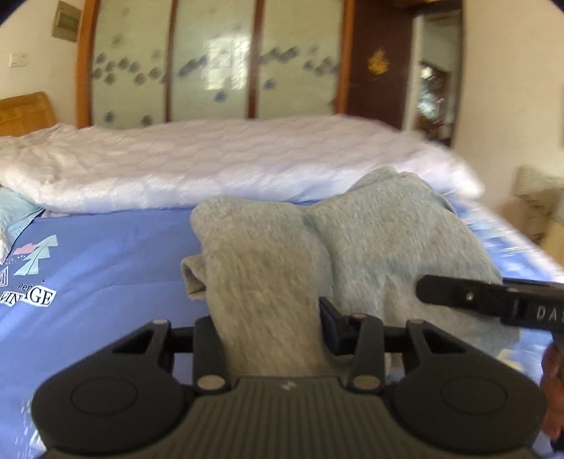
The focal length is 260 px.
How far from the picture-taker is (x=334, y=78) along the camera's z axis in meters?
1.544

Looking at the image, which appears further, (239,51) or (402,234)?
(239,51)

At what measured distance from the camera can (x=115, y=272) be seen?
1.259 feet

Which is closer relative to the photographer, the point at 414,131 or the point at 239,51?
the point at 239,51

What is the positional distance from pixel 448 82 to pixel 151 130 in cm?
213.3

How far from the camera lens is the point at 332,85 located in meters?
1.572

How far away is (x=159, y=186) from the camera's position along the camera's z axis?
0.583 meters

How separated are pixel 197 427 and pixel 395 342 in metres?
0.078

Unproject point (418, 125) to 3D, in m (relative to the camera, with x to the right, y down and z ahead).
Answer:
(1.133, -1.026, 1.910)

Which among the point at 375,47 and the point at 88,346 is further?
the point at 375,47

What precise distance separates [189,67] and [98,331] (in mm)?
1667

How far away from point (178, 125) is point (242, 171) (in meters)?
0.706

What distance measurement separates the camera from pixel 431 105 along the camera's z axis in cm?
177.3

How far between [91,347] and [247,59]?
1.722m

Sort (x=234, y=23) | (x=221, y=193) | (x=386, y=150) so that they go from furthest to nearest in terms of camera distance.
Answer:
1. (x=234, y=23)
2. (x=386, y=150)
3. (x=221, y=193)

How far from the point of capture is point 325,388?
58mm

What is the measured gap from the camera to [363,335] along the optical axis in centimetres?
8.6

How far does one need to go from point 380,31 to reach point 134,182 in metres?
1.972

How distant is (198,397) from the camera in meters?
0.056

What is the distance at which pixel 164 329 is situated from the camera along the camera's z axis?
8.5 centimetres

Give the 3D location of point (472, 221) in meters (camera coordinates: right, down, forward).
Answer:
(0.560, -0.071, 0.654)

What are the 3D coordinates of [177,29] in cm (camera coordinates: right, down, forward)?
(-69.3, -135.8, 114.8)

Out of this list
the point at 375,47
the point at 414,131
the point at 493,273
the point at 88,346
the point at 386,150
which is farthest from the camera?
the point at 414,131
